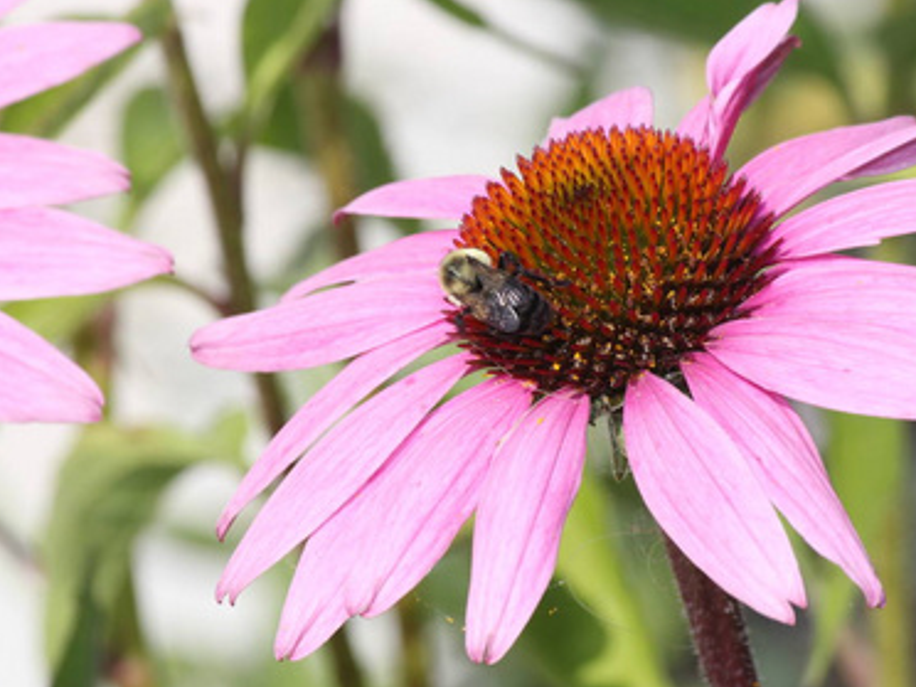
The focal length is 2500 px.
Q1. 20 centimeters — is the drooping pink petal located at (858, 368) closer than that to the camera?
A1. No

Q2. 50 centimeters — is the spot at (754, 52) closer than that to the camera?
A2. Yes

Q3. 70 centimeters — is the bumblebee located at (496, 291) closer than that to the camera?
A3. Yes

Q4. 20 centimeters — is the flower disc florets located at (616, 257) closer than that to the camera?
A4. No

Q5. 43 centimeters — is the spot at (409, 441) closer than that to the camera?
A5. Yes

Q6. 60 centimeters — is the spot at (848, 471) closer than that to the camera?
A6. Yes

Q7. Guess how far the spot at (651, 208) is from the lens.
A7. 28.6 centimeters

